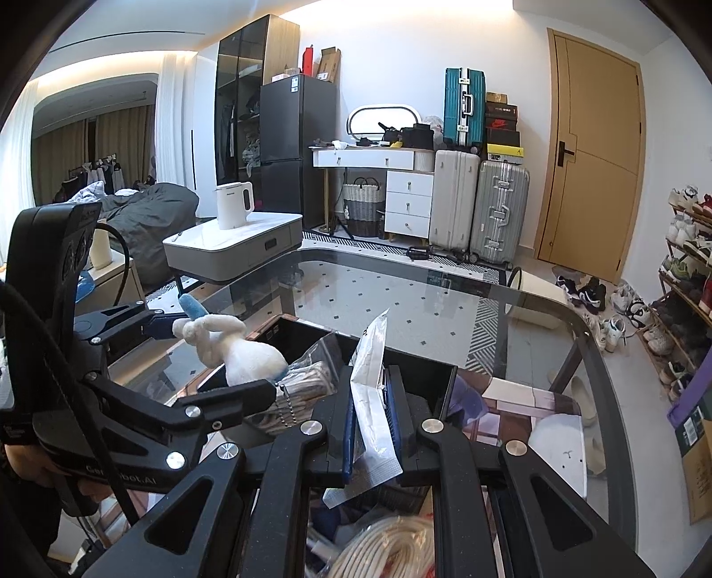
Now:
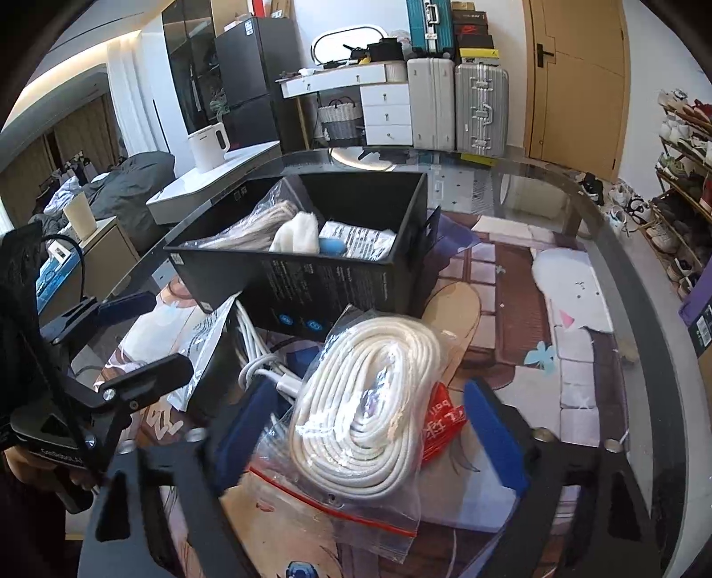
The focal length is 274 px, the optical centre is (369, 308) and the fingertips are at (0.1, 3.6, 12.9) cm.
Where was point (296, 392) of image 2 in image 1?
[329, 559]
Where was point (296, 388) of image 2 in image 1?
[328, 556]
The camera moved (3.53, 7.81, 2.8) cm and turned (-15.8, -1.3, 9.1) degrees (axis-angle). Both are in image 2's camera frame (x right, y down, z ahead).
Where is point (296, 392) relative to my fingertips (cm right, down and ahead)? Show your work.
In image 1: (329, 559)
Lens distortion: noticeable, but triangulation still works here
Corrected for the turn = (329, 559) rotated by (15.8, 1.3, -9.1) degrees = (370, 448)
Parallax in x = 370 - 296 = 74 px
Pixels from centre = 370 - 369 = 1 px
Depth = (focal length * move right - pixels from centre * move ahead) / parallax = (274 * 3.53 - 1 * 2.8) / 74 = (967.22 - 2.8) / 74 = 964.42 / 74 = 13.0 cm
Right of the camera: about -3.7 cm
Down from the camera: about 4.2 cm
From the fingertips = (right, down, depth) - fingertips = (-3.7, 4.2, 13.0) - (0.1, 3.6, 12.9) = (-3.8, 0.6, 0.1) cm
Between the fingers? maybe
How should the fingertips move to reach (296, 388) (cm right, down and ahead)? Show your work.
In image 1: (328, 556)
Lens distortion: noticeable, but triangulation still works here
Corrected for the turn = (328, 556) rotated by (15.8, 1.3, -9.1) degrees = (368, 446)
Parallax in x = 368 - 296 = 72 px
Pixels from centre = 368 - 369 = -1 px
Depth = (focal length * move right - pixels from centre * move ahead) / parallax = (274 * 3.53 - (-1) * 2.8) / 72 = (967.22 - (-2.8)) / 72 = 970.02 / 72 = 13.5 cm
Right of the camera: about -3.8 cm
Down from the camera: about 4.2 cm
From the fingertips = (right, down, depth) - fingertips = (-3.8, 4.2, 13.5) - (0.1, 3.6, 12.9) = (-3.9, 0.6, 0.6) cm
Between the fingers? maybe
